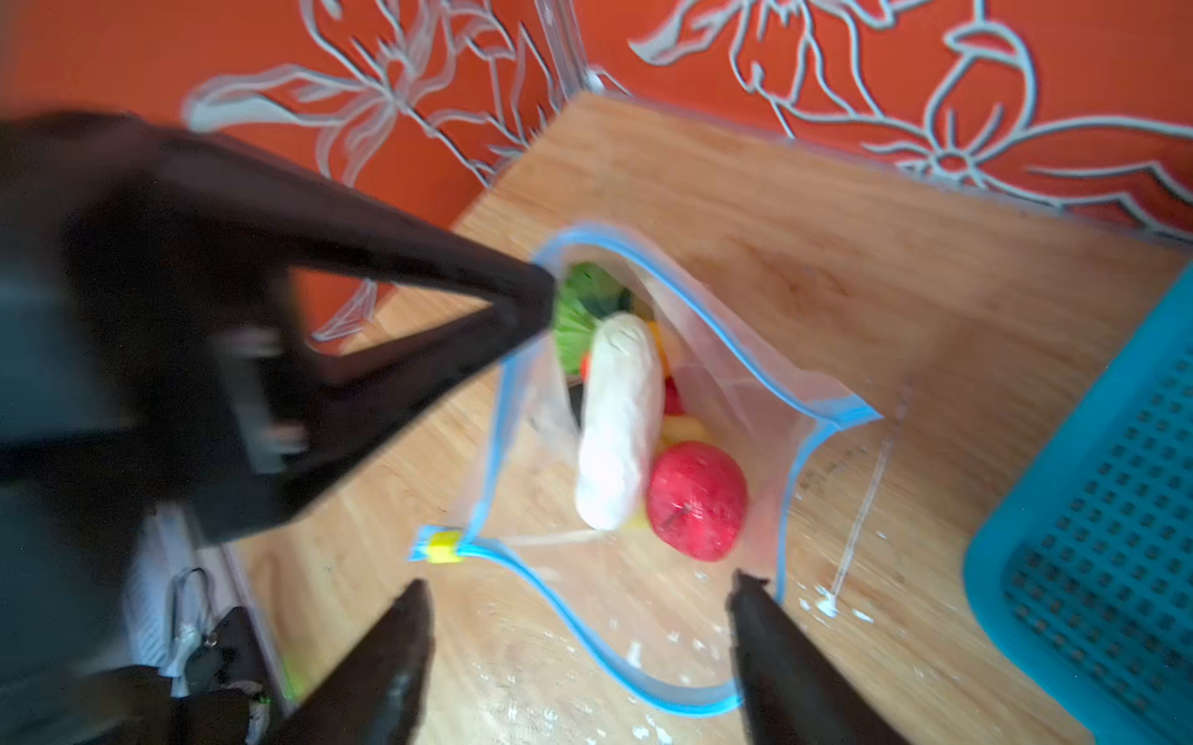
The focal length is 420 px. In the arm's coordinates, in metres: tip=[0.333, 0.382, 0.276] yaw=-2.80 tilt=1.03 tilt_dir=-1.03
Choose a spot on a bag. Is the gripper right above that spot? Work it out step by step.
Bag: pixel (640, 598)
Where the gripper would land: (690, 610)
Gap right in the image ≈ -0.037 m
Gap up in the image ≈ 0.008 m
Image right, in the arm's axes = (cos(yaw), sin(yaw)) = (cos(-2.80), sin(-2.80)) = (-0.942, -0.335)
Image up, in the arm's axes = (-sin(yaw), cos(yaw)) = (0.335, -0.942)
Move = gap right · image right + gap up · image up = -0.037 · (-0.942, -0.335) + 0.008 · (0.335, -0.942) = (0.038, 0.005) m
Goal = tip + move = (0.333, 0.382) + (0.038, 0.005) = (0.371, 0.387) m
Length of the move = √(0.038² + 0.005²) = 0.038 m
Lined up (within 0.02 m)? 0.038 ≥ 0.02, so no
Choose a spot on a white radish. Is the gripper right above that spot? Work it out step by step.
White radish: pixel (623, 389)
Where the gripper would land: (690, 610)
Gap right in the image ≈ -0.010 m
Gap up in the image ≈ 0.104 m
Image right, in the arm's axes = (cos(yaw), sin(yaw)) = (cos(-2.80), sin(-2.80)) = (-0.942, -0.335)
Image up, in the arm's axes = (-sin(yaw), cos(yaw)) = (0.335, -0.942)
Move = gap right · image right + gap up · image up = -0.010 · (-0.942, -0.335) + 0.104 · (0.335, -0.942) = (0.044, -0.095) m
Goal = tip + move = (0.333, 0.382) + (0.044, -0.095) = (0.377, 0.287) m
Length of the move = √(0.044² + (-0.095)²) = 0.105 m
Lined up (within 0.02 m)? 0.105 ≥ 0.02, so no
